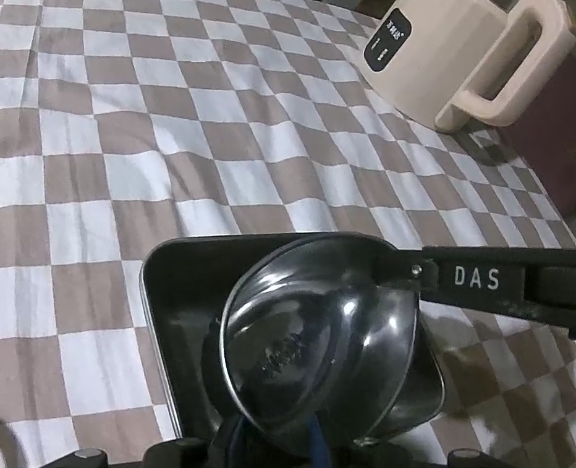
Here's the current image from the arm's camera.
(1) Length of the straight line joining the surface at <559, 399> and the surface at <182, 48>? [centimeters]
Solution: Looks like 43.5cm.
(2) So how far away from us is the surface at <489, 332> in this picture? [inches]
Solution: Approximately 12.6in.
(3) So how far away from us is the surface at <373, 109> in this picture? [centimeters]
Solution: Estimated at 44.2cm.
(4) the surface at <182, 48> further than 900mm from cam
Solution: No.
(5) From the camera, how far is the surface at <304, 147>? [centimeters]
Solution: About 35.5cm.
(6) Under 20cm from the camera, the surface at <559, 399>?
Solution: No.
